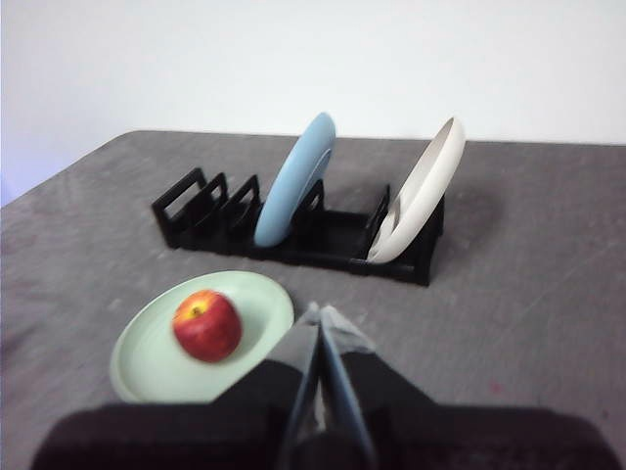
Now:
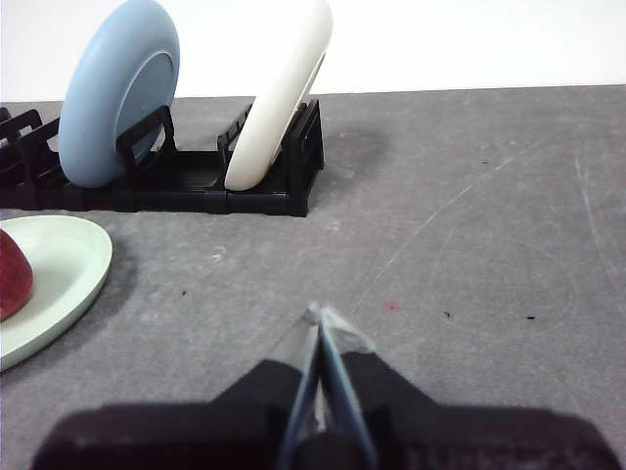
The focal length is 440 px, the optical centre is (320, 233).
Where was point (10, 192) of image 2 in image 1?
[208, 241]
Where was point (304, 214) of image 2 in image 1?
[427, 285]
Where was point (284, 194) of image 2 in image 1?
[412, 266]
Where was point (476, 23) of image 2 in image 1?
[600, 85]
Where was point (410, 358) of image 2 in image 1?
hidden
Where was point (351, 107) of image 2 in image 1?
[469, 159]
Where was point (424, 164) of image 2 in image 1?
[534, 239]
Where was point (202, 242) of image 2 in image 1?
[349, 303]
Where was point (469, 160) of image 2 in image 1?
[576, 239]
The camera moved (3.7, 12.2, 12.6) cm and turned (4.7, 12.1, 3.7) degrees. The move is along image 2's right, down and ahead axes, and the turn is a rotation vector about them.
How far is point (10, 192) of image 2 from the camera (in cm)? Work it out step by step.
In image 1: (208, 241)
Lens distortion: small
Corrected for the turn = (208, 241) rotated by (-4.7, -12.1, -3.7) degrees = (103, 291)
Disparity in y = 291 - 192 = 99 px
Pixels from centre = 291 - 233 = 58 px
Depth = (focal length * move down - pixels from centre * move ahead) / disparity = (440 * 12.2 - 58 * 12.6) / 99 = (5368 - 730.8) / 99 = 4637.2 / 99 = 46.8 cm
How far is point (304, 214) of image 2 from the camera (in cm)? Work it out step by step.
In image 1: (427, 285)
Lens distortion: small
Corrected for the turn = (427, 285) rotated by (-4.7, -12.1, -3.7) degrees = (337, 316)
Disparity in y = 316 - 214 = 102 px
Pixels from centre = 316 - 233 = 83 px
Depth = (focal length * move down - pixels from centre * move ahead) / disparity = (440 * 12.2 - 83 * 12.6) / 102 = (5368 - 1045.8) / 102 = 4322.2 / 102 = 42.4 cm
